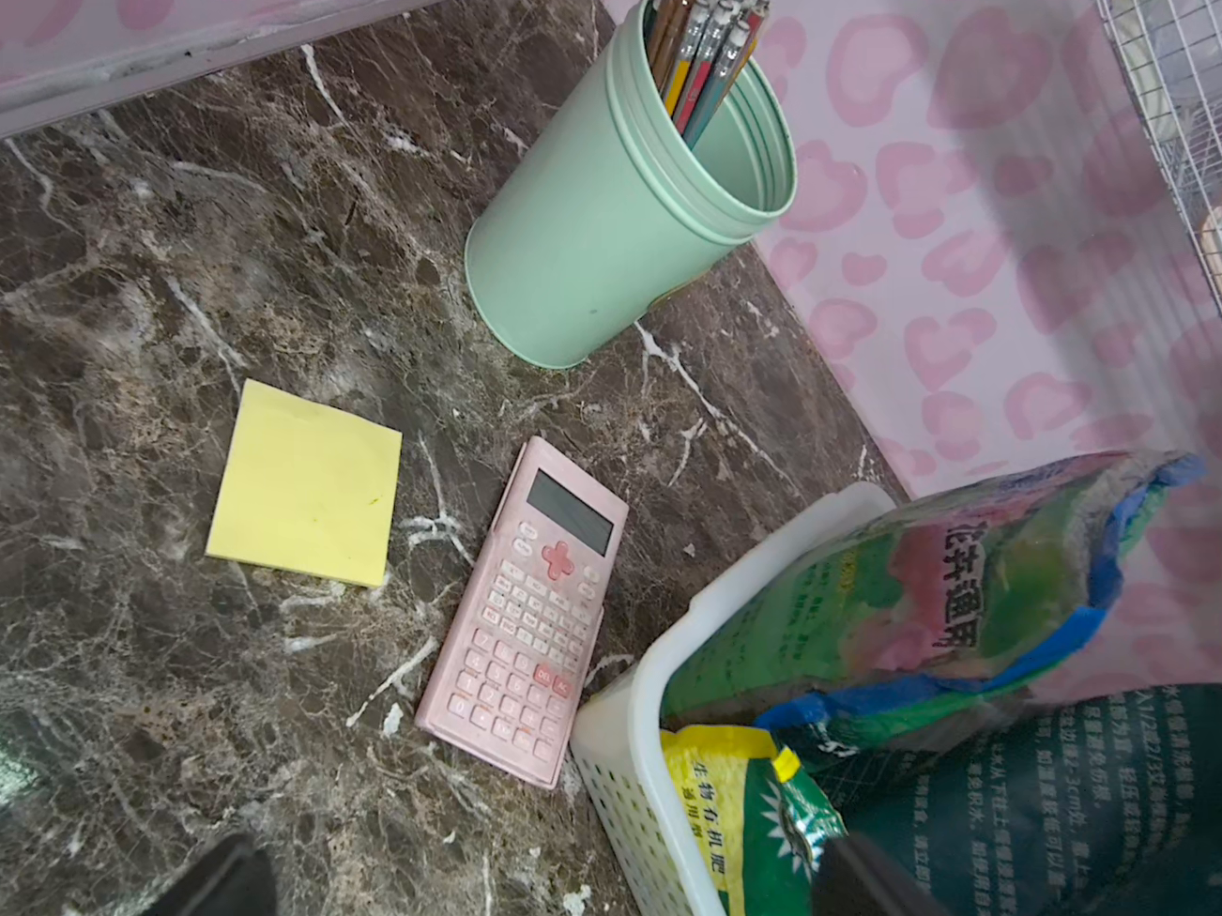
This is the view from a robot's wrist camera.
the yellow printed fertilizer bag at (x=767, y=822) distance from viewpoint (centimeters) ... 24.2
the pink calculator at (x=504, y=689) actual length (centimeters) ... 15.8
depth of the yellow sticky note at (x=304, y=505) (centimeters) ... 28.7
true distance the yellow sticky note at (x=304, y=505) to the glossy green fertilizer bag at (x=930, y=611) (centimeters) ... 25.8
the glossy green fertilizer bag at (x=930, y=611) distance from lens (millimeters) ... 227
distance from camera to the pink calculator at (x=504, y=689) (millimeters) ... 312
